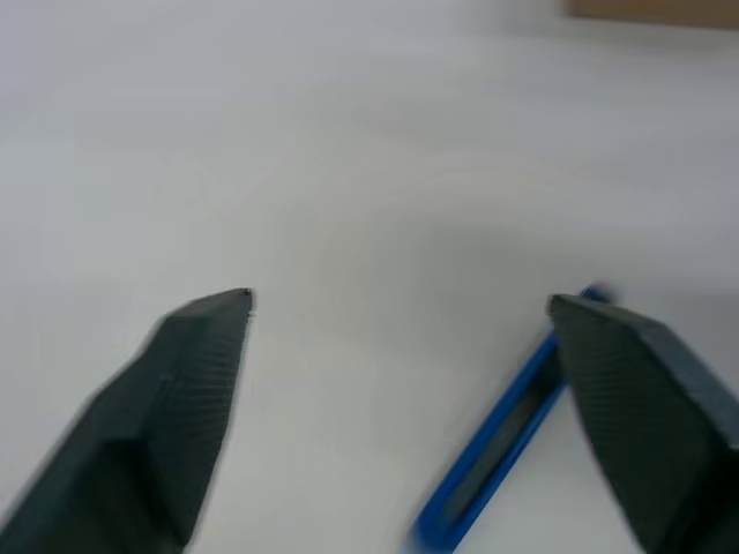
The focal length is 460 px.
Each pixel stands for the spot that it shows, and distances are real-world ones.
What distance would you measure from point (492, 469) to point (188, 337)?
12.5 centimetres

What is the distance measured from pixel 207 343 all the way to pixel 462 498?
116 millimetres

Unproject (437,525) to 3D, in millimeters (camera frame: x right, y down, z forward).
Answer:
(22, 81, 148)

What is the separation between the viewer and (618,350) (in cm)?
7.4

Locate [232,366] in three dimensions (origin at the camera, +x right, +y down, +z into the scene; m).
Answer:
(-0.026, 0.017, 0.086)

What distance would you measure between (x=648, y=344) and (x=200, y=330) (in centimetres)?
6.9

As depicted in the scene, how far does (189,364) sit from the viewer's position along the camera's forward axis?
0.222 ft

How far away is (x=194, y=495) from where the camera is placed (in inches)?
2.73

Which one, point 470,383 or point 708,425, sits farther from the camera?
point 470,383

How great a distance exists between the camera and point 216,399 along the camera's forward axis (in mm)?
77

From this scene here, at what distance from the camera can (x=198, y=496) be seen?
70 mm

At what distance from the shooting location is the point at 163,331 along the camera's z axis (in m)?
0.071

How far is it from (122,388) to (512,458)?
0.135m

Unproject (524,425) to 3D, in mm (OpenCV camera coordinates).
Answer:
(56, 53, 163)

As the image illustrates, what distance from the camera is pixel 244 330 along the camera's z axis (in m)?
0.096

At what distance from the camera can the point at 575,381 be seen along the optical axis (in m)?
0.087

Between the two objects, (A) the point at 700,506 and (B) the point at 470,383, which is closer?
(A) the point at 700,506

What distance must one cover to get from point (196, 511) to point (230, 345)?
0.093 ft

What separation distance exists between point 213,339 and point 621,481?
7.1 cm

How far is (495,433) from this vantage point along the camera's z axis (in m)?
0.162
